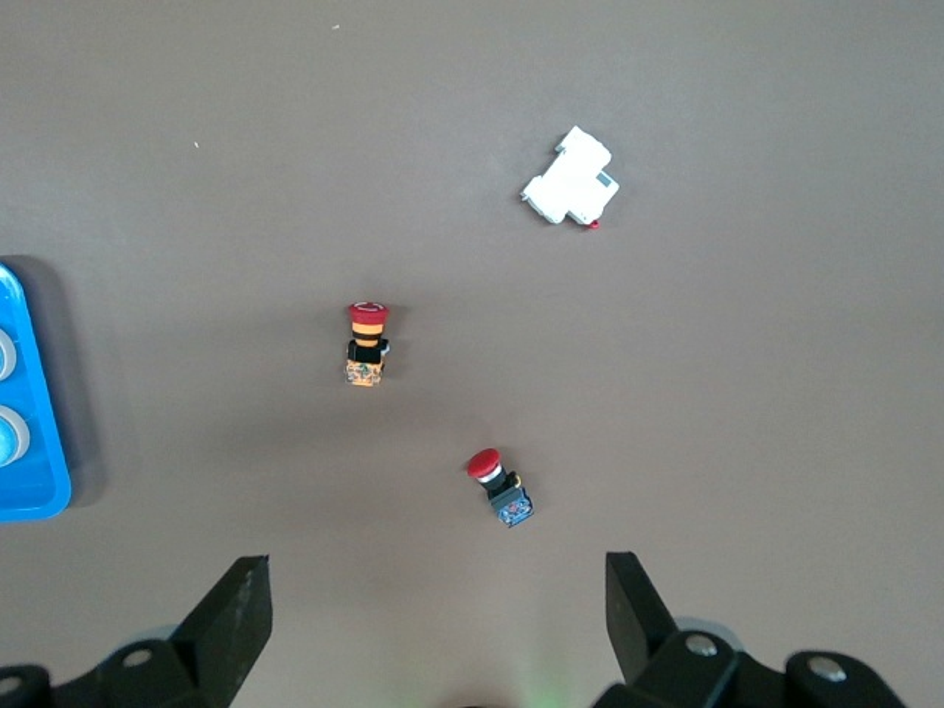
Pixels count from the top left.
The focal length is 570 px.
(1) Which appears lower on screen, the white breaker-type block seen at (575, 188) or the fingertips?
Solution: the fingertips
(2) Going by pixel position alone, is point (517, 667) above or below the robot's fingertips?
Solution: below
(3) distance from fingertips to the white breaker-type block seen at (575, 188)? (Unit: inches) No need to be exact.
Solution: 16 inches
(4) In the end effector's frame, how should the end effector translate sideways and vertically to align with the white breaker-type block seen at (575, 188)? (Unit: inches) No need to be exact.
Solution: 4 inches to the right / 7 inches up
